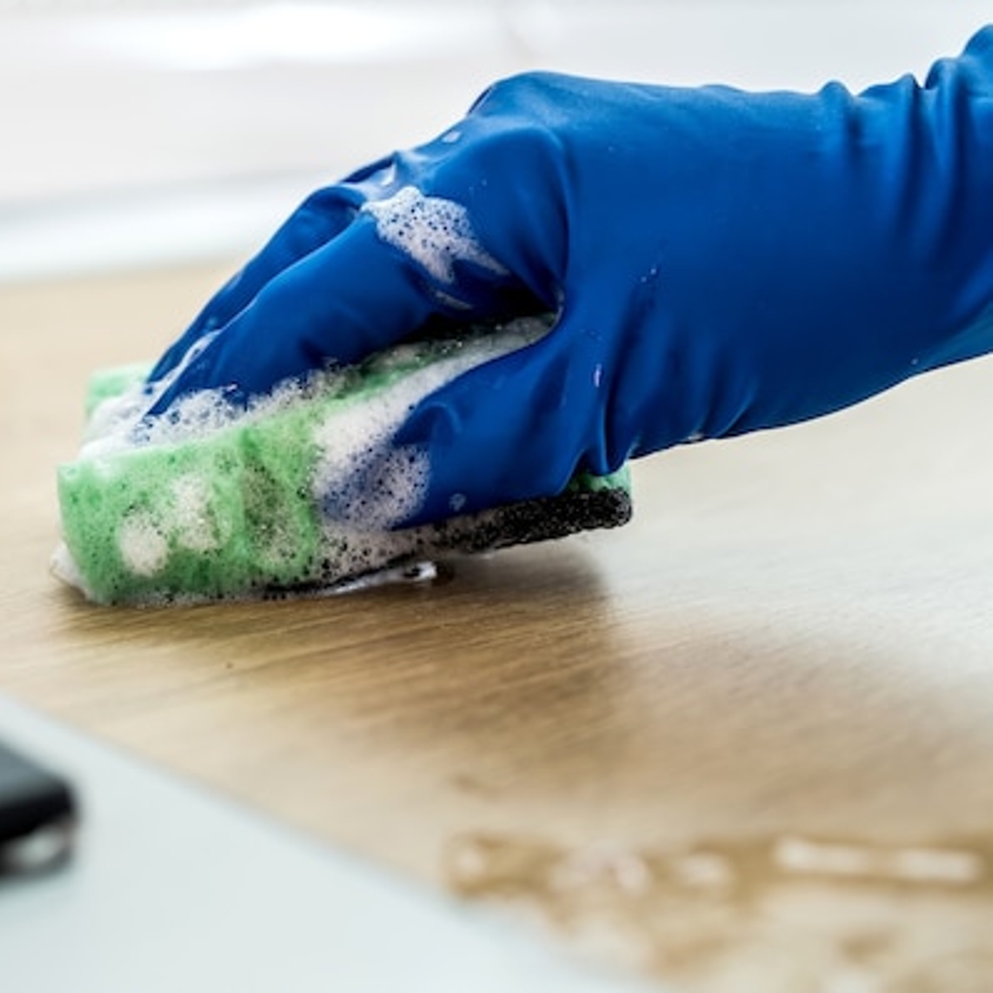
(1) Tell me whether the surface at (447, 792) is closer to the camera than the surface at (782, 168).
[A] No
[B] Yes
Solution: B
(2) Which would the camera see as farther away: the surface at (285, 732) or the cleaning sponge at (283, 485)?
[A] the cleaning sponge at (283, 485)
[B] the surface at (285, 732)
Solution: A
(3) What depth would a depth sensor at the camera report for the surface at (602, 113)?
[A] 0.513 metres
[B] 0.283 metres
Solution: A
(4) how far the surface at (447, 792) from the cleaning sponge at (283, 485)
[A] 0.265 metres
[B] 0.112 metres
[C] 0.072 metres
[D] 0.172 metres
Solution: B
